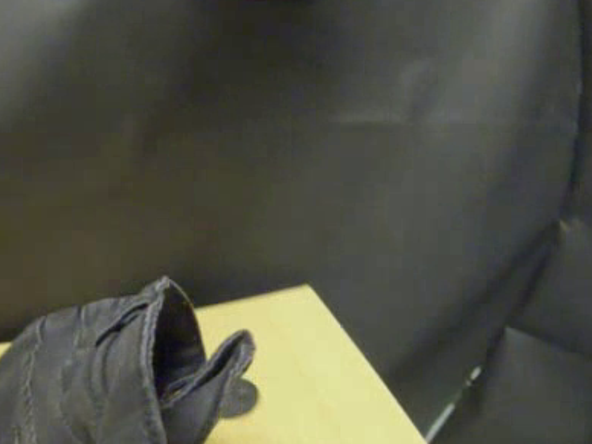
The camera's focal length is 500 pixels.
<question>Work out how far the booth wall at pixel (60, 136) is from the camera's viewpoint.
(A) 103 millimetres
(B) 381 millimetres
(C) 198 millimetres</question>
<answer>B</answer>
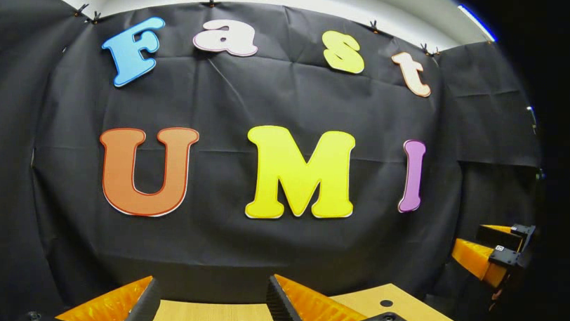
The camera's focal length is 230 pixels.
<question>Work out how far pixel (120, 258) is from the camera's viewpoint.
(A) 463 millimetres
(B) 788 millimetres</question>
<answer>A</answer>
